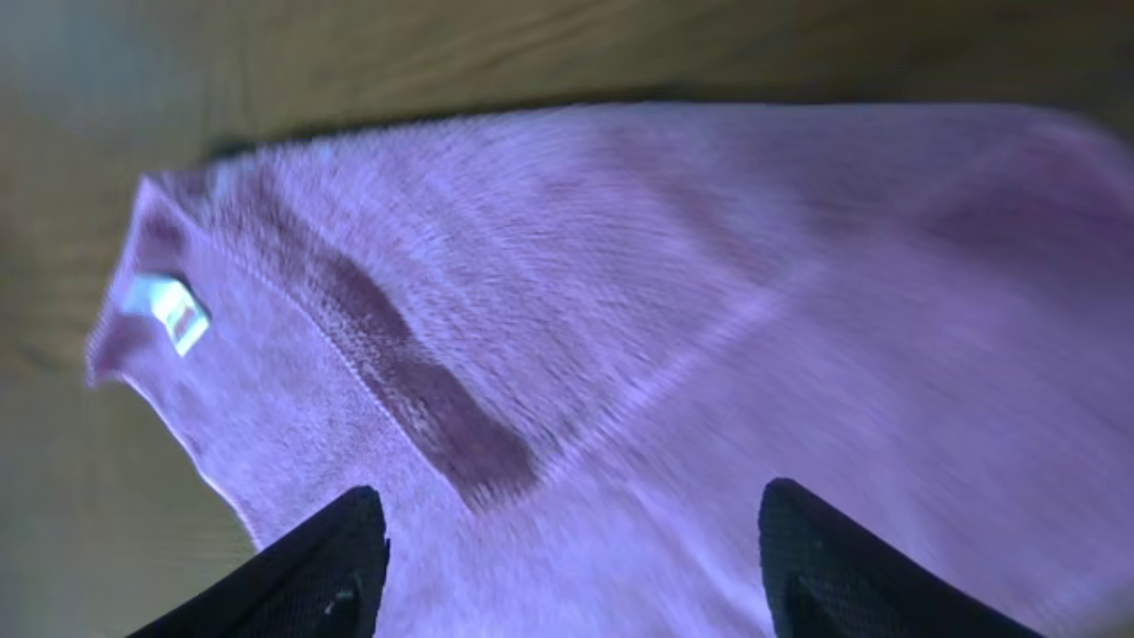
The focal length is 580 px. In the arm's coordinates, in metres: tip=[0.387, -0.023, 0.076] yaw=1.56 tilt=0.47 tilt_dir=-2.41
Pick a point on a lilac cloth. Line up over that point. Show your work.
Lilac cloth: at (580, 316)
Spot straight below the gripper: (656, 406)
Gap right in the image ~ -0.025 m
Gap up in the image ~ 0.027 m
Image right, in the arm's axes = (cos(yaw), sin(yaw)) = (cos(1.56), sin(1.56)) = (0.011, 1.000)
Image up, in the arm's axes = (-sin(yaw), cos(yaw)) = (-1.000, 0.011)
Move = gap right * image right + gap up * image up = -0.025 * (0.011, 1.000) + 0.027 * (-1.000, 0.011) = (-0.027, -0.025) m
Target = tip + move = (0.387, -0.023) + (-0.027, -0.025) = (0.360, -0.048) m
Length of the move = sqrt((-0.027)**2 + (-0.025)**2) = 0.037 m
Lined up to begin with (within 0.02 m)? 0.037 >= 0.02, so no
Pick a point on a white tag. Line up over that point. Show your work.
White tag: at (160, 298)
Spot straight below the gripper: (656, 406)
Gap right in the image ~ -0.216 m
Gap up in the image ~ 0.028 m
Image right, in the arm's axes = (cos(yaw), sin(yaw)) = (cos(1.56), sin(1.56)) = (0.011, 1.000)
Image up, in the arm's axes = (-sin(yaw), cos(yaw)) = (-1.000, 0.011)
Move = gap right * image right + gap up * image up = -0.216 * (0.011, 1.000) + 0.028 * (-1.000, 0.011) = (-0.030, -0.216) m
Target = tip + move = (0.387, -0.023) + (-0.030, -0.216) = (0.357, -0.239) m
Length of the move = sqrt((-0.030)**2 + (-0.216)**2) = 0.218 m
Lined up to begin with (within 0.02 m)? 0.218 >= 0.02, so no
